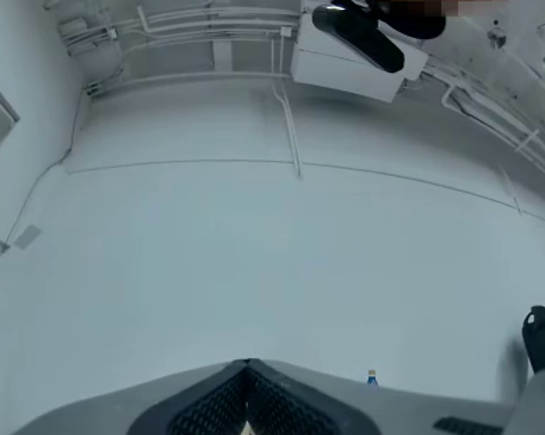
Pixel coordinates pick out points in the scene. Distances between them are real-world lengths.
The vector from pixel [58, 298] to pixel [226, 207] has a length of 1065 mm.
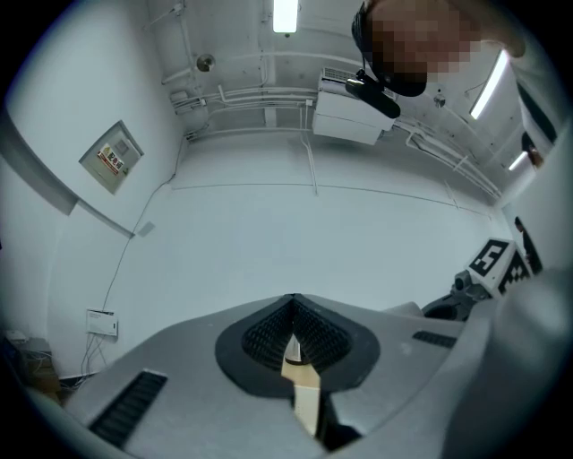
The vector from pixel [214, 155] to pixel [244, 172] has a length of 602 mm.
